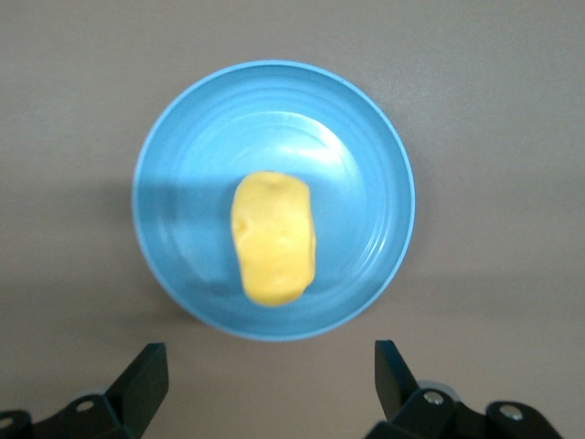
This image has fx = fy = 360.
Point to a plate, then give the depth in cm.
174,137, 24.8 cm
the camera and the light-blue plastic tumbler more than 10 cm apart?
not in view
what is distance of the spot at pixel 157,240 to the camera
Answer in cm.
25.9
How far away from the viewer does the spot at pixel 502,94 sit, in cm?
25.1
